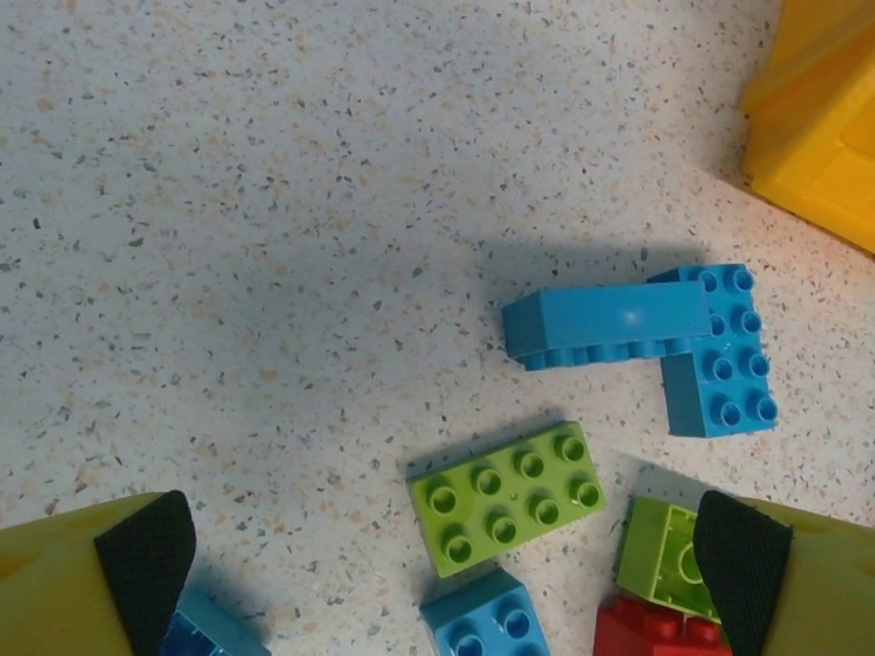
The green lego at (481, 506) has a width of 31 millimetres.
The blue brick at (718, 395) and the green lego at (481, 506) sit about 96 millimetres from each other.
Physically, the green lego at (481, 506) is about 63 millimetres in length.
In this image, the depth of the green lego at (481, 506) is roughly 173 millimetres.
